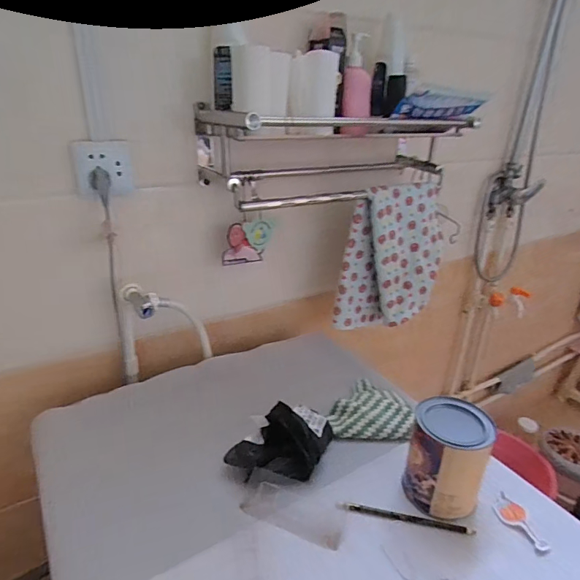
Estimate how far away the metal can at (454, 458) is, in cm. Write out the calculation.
Endpoints: (460, 399), (437, 518)
Real size ≈ 16.3 cm
Apparent size = √((460 - 437)² + (518 - 399)²) = 121 px
Focal length ≈ 430 px
Depth = focal length · real size / apparent size = 430 · 16.3 / 121 = 57.9 cm
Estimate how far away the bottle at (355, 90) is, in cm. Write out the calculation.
Endpoints: (359, 33), (354, 135)
Real size ≈ 19.9 cm
Apparent size = √((359 - 354)² + (135 - 33)²) = 102 px
Depth = focal length · real size / apparent size = 430 · 19.9 / 102 = 83.9 cm
